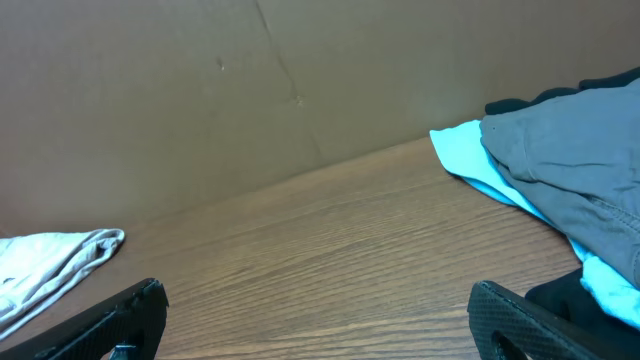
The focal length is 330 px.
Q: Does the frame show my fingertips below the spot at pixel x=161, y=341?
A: no
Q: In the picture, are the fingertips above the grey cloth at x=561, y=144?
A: no
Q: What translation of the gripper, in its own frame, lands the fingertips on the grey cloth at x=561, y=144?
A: right: 25.4 cm, down: 3.6 cm, forward: 25.1 cm
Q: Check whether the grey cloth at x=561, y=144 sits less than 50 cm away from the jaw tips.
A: yes
